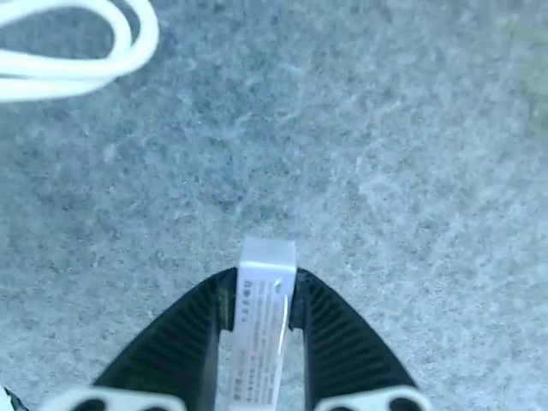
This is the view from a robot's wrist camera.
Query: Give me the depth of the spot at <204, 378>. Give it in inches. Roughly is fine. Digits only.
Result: 3
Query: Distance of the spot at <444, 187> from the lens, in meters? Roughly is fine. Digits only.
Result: 0.17
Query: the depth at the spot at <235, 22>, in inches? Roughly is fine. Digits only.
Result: 6
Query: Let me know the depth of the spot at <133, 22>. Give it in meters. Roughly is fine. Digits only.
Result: 0.15
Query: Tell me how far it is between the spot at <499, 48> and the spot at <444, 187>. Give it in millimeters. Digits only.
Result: 59
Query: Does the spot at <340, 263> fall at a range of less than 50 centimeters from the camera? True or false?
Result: true
